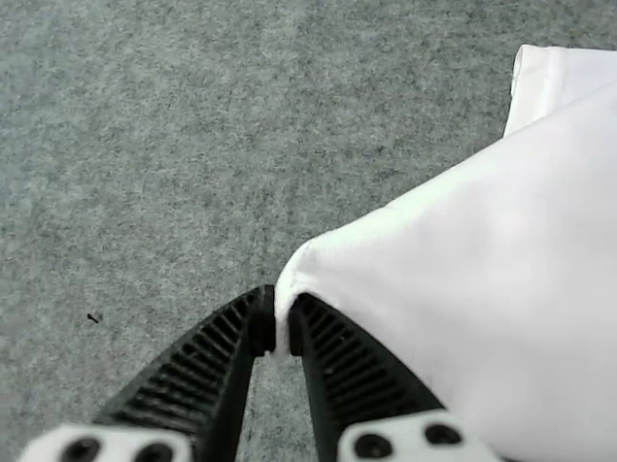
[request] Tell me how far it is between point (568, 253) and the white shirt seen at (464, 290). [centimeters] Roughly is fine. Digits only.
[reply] 4
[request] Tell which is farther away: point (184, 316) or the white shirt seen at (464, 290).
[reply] point (184, 316)
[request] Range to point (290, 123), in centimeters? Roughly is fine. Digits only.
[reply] 23
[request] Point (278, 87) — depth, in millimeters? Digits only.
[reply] 236
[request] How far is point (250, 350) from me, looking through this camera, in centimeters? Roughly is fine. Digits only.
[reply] 11
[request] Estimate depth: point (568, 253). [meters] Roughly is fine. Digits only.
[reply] 0.17
